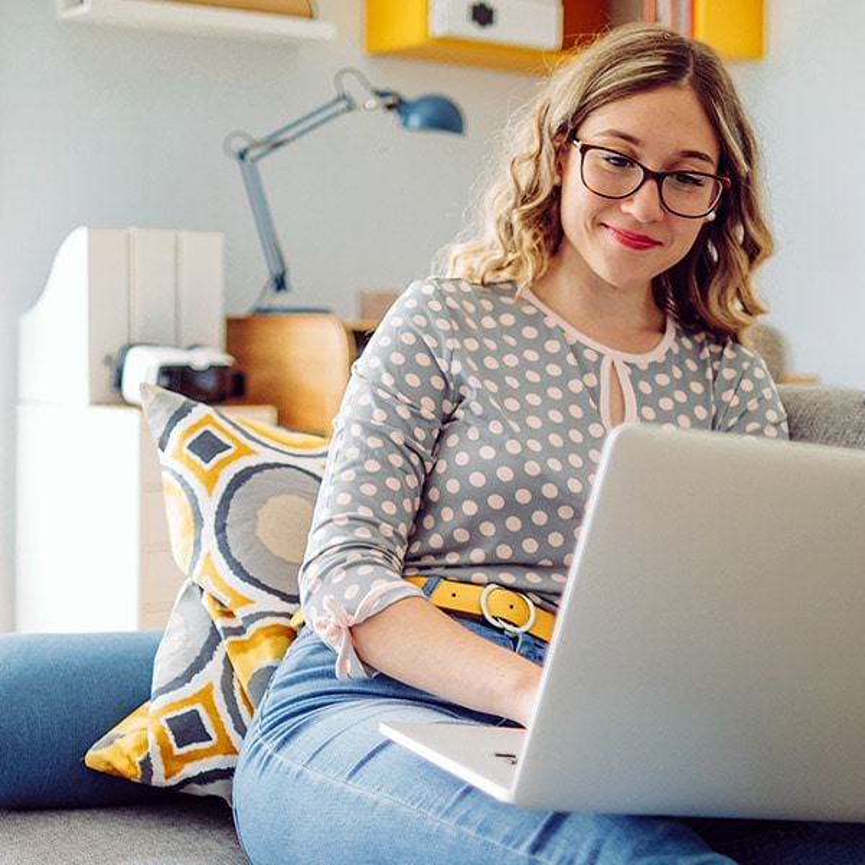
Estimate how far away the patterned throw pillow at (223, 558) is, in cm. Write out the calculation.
Edge pixels: (233, 418), (176, 791)
Physical size ~ 33.6 cm
Size in pixels = sqrt((233 - 176)**2 + (791 - 418)**2) = 377 px
Focal length ~ 1700 px
Depth = focal length * physical size / size in pixels = 1700 * 33.6 / 377 = 151.5 cm
